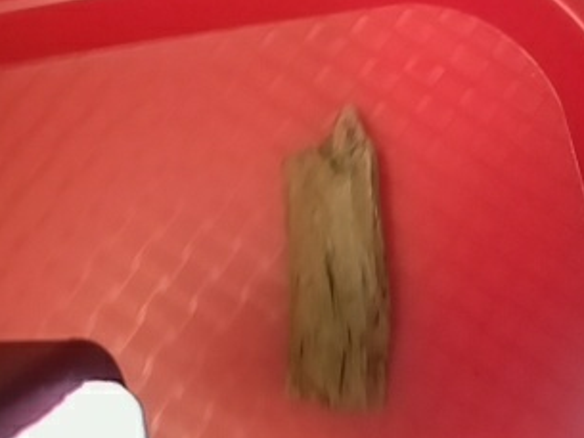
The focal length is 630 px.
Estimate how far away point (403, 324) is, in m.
0.142
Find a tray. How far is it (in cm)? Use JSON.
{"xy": [20, 171], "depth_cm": 14.7}
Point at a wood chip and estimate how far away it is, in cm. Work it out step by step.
Location: (339, 266)
Edge pixels: (334, 121), (341, 408)
Size in the image = √((341 - 334)² + (408 - 121)²) = 287 px
Actual size ≈ 6.2 cm
Distance = focal length × actual size / size in the image = 630 × 6.2 / 287 = 13.6 cm
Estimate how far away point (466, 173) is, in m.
0.151
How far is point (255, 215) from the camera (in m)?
0.146
